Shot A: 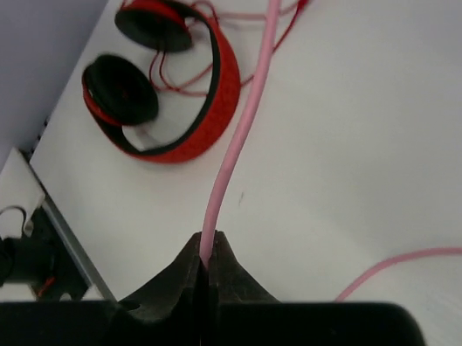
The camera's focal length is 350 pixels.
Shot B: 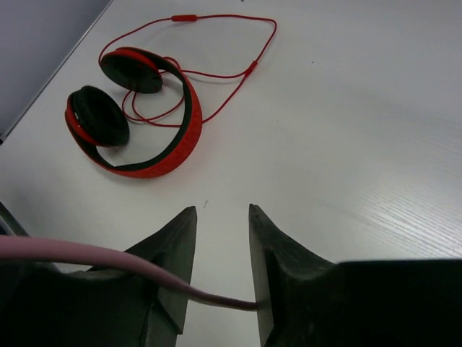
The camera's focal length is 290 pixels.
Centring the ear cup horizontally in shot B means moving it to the right.
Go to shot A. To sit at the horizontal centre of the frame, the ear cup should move right.
